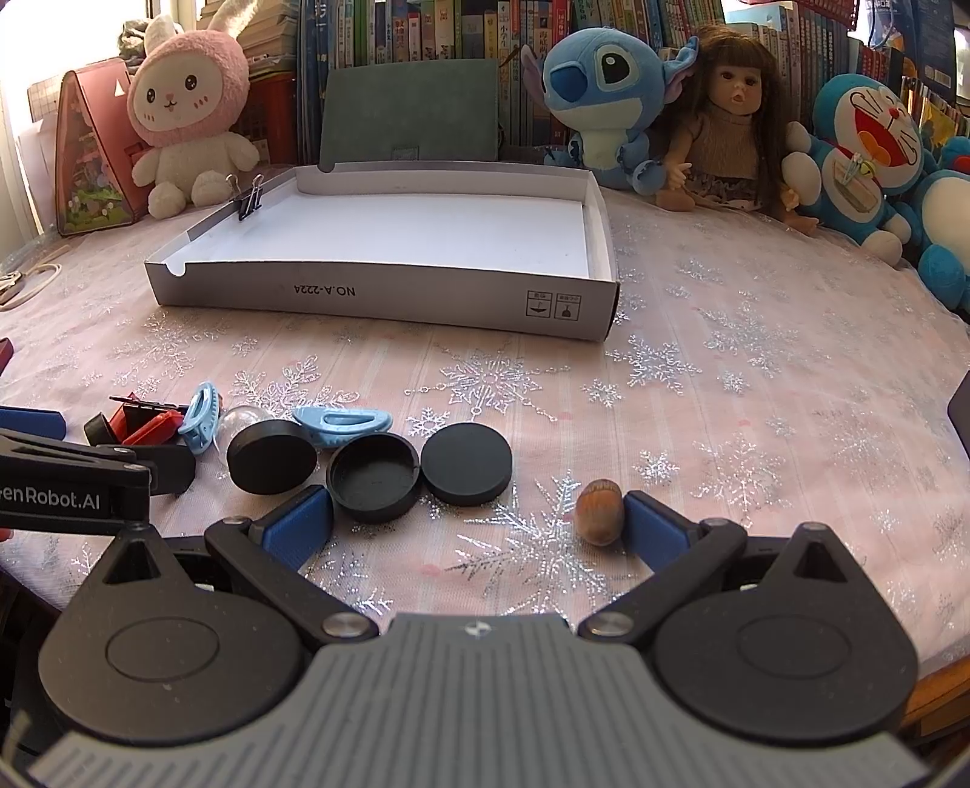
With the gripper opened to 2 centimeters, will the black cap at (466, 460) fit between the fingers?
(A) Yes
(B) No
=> B
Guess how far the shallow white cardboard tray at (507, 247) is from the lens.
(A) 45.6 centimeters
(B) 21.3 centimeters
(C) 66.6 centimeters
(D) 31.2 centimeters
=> D
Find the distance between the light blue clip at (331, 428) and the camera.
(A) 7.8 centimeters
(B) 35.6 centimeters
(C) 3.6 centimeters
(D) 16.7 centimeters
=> D
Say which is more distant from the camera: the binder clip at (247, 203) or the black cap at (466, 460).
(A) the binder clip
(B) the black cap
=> A
